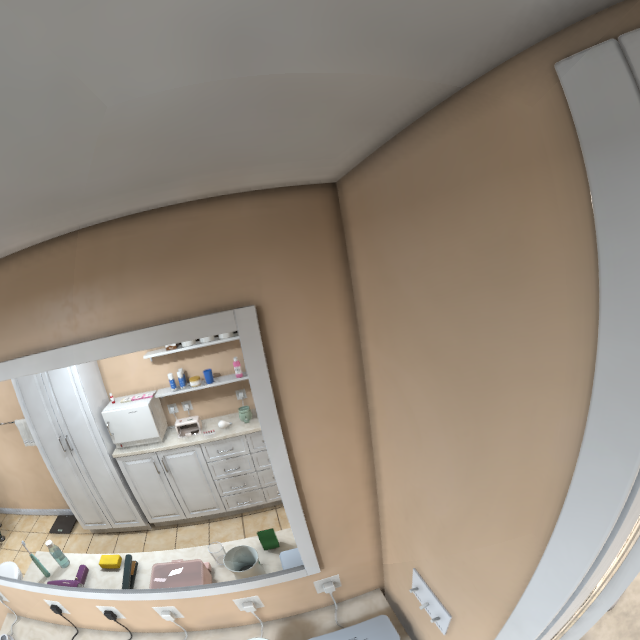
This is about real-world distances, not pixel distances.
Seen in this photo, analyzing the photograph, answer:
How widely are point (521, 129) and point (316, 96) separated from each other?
0.183 meters

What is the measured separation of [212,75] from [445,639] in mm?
1031

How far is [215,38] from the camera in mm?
133

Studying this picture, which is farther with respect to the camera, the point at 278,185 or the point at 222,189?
the point at 278,185

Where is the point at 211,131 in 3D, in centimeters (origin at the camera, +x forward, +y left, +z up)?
(27.2, 11.2, 19.4)

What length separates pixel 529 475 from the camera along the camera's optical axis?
0.247m

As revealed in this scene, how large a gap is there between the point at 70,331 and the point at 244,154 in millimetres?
474

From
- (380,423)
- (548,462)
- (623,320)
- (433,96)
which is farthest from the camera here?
(380,423)

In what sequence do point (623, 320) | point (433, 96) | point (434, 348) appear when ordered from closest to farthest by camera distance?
point (623, 320) < point (433, 96) < point (434, 348)

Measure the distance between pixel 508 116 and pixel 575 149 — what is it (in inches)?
2.82

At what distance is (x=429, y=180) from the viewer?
0.326 meters

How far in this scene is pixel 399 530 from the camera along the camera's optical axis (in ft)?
2.031

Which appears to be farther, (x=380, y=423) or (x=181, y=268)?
(x=380, y=423)

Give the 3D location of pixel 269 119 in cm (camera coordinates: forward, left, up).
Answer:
(27.4, 5.2, 20.5)

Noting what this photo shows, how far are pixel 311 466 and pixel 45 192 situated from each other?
71.0cm

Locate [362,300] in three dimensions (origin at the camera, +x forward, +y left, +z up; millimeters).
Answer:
(599, -81, 37)

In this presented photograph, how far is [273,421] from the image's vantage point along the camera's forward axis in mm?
606

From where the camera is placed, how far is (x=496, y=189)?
0.237m

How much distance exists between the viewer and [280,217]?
1.883 ft

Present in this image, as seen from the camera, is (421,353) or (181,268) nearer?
(421,353)

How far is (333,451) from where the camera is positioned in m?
0.674

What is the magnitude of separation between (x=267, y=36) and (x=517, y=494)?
1.536ft

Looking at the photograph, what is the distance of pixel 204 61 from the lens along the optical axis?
0.155 m
